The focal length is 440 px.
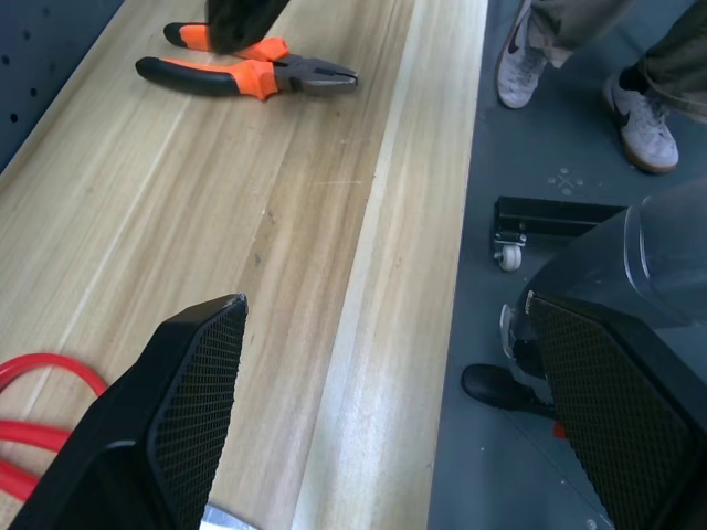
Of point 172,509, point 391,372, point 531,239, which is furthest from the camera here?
point 531,239

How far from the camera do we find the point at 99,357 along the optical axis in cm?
20.9

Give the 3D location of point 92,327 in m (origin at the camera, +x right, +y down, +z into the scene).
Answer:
(-0.131, 0.032, 0.216)

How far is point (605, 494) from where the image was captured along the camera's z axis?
73 millimetres

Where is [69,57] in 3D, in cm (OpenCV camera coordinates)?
(-19.9, -14.4, 30.0)

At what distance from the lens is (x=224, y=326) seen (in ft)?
0.290

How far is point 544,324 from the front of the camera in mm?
100

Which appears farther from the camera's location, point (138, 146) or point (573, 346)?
point (138, 146)

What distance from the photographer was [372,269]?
8.82 inches

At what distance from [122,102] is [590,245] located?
1.159 feet

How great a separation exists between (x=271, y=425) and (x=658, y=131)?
108.6 centimetres

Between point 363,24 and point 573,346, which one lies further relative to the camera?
point 363,24

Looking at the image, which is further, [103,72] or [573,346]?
[103,72]

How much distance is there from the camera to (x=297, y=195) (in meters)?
0.246

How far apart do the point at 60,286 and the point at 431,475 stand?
0.681ft

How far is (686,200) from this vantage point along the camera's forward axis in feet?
0.869

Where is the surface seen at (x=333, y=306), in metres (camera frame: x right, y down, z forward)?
(-0.010, 0.021, 0.216)

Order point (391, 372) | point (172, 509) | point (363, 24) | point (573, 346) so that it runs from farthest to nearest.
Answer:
point (363, 24)
point (391, 372)
point (573, 346)
point (172, 509)

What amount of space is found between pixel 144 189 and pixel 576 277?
1.047 ft

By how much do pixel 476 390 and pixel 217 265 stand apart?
26.86 inches

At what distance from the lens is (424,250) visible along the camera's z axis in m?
0.229

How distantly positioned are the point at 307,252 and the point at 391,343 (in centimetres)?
6.5

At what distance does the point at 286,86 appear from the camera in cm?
27.4
